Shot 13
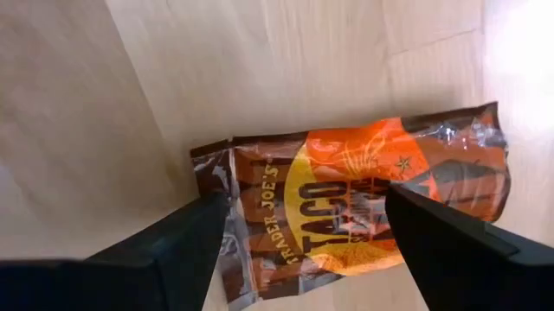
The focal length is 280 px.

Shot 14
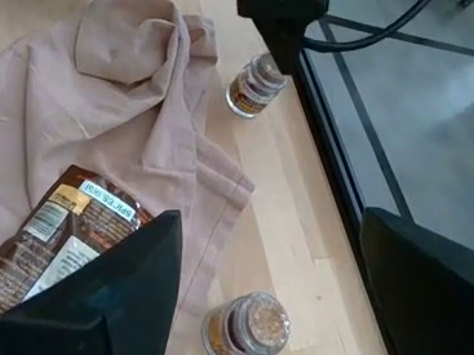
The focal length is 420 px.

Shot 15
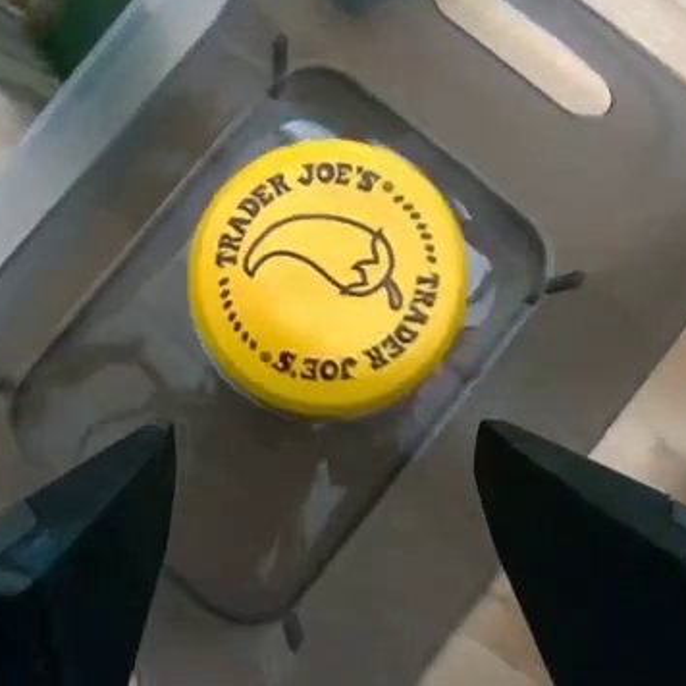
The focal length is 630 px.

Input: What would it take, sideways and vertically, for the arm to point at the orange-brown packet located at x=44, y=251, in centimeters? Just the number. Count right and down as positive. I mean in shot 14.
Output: -12.8, +9.2
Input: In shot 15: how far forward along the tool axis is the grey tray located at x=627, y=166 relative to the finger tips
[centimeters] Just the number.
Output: 14.5
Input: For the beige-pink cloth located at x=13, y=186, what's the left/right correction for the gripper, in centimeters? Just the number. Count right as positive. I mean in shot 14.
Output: -15.7
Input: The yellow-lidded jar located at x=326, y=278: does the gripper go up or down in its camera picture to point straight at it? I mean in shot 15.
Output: up
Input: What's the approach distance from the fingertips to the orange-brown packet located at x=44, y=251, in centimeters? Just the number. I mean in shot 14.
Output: 13.0
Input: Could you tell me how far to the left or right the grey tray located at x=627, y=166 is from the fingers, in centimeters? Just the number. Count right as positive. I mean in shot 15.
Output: +11.9
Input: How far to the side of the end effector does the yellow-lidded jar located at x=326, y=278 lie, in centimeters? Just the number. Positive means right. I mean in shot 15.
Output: -0.2
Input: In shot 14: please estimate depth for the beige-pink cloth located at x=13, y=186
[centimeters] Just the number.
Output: 28.1
